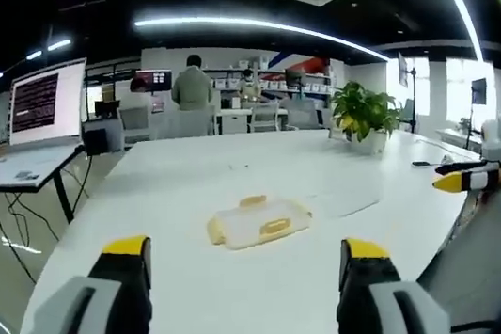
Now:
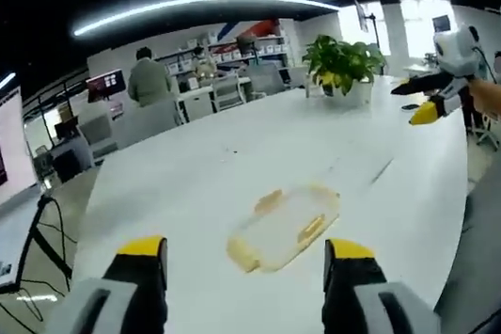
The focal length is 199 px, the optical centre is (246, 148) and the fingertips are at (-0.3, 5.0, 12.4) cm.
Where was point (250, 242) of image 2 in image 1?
[225, 225]
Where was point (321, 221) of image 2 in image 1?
[286, 225]
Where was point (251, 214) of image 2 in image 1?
[235, 207]
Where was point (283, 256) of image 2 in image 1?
[245, 241]
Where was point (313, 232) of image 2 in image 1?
[276, 231]
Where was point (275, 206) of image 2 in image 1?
[257, 207]
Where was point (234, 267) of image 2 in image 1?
[206, 238]
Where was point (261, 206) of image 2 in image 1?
[246, 203]
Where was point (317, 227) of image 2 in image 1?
[281, 228]
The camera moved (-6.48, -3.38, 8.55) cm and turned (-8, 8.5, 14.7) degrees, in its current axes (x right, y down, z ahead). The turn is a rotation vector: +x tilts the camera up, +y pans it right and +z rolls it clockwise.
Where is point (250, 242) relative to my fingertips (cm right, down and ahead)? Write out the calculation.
In image 1: (225, 225)
Lens distortion: small
With the camera's turn undone = (225, 225) rotated by (8, -8.5, -14.7) degrees = (213, 202)
Shift in y = 202 − 242 = -40 px
Pixels from centre = 202 − 148 = 54 px
Depth = (focal length × move down − pixels from centre × move ahead) / shift = (199 × (-3.38) − 54 × 8.55) / (-40) = (-672.62 − 461.7) / (-40) = -1134.32 / (-40) = 28.4 cm
Right of the camera ≈ 0.6 cm
Down from the camera ≈ 14.4 cm
Offset = (right, down, depth) − fingertips = (0.6, 14.4, 28.4) − (-0.3, 5.0, 12.4) = (0.9, 9.4, 16.0) cm
Between the fingers? no
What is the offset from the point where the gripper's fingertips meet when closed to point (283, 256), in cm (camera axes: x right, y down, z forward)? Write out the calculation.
In image 1: (245, 241)
Lens distortion: large, but it mostly cancels out here
With the camera's turn undone = (245, 241) rotated by (8, -8.5, -14.7) degrees = (236, 211)
Shift in x = 236 − 283 = -47 px
Pixels from centre = 236 − 246 = -10 px
Depth = (focal length × move right − pixels from centre × move ahead) / shift = (199 × (-6.48) − (-10) × 8.55) / (-47) = (-1289.52 − (-85.5)) / (-47) = -1204.02 / (-47) = 25.6 cm
Right of the camera ≈ 5.4 cm
Down from the camera ≈ 15.7 cm
Offset = (right, down, depth) − fingertips = (5.4, 15.7, 25.6) − (-0.3, 5.0, 12.4) = (5.7, 10.7, 13.2) cm
Between the fingers? no
